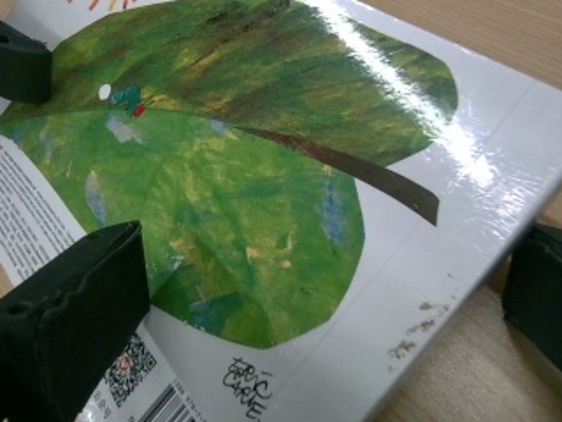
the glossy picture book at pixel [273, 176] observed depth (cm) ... 9
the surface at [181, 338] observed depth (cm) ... 9
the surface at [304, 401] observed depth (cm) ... 7
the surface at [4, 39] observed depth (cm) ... 12
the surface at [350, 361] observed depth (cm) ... 7
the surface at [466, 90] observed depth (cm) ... 8
